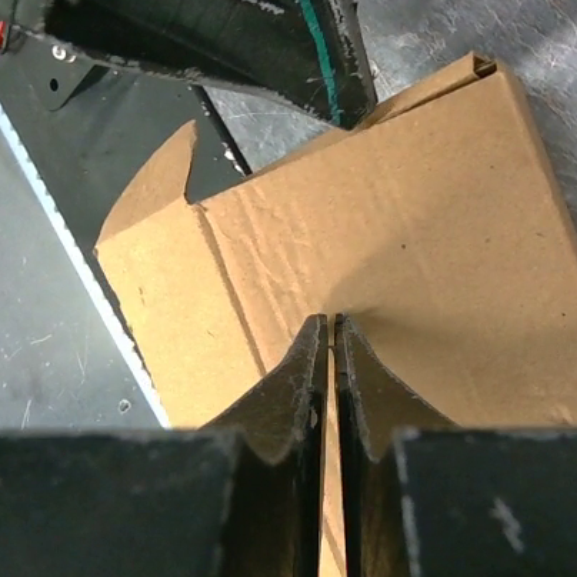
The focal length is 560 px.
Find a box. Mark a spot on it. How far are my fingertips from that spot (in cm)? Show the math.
Where the fingertips would meet: at (328, 330), depth ~ 14.9 cm
Box: at (420, 222), depth ~ 14.6 cm
Ahead = object depth - fingertip depth = 14.6 - 14.9 = -0.3 cm
Right of the fingertips ~ 2.4 cm
Down from the fingertips ~ -2.9 cm
Total distance = sqrt(ahead**2 + right**2 + down**2) = sqrt((-0.3)**2 + 2.4**2 + (-2.9)**2) = 3.8 cm
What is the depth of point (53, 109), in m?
0.284
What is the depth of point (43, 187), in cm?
30.5
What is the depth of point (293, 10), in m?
0.121
